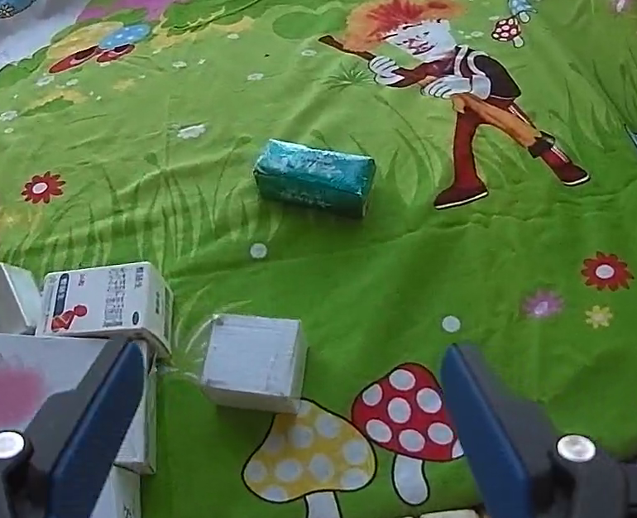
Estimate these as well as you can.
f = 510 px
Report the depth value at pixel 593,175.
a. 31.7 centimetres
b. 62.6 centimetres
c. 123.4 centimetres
a
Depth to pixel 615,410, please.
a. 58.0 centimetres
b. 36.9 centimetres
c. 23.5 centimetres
c
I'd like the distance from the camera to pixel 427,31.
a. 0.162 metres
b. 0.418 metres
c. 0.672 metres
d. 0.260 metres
b
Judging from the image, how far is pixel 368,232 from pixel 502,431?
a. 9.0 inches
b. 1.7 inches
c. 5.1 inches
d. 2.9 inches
a
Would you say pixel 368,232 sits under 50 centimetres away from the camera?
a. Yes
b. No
a
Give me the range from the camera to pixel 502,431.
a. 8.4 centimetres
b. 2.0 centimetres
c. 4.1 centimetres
a
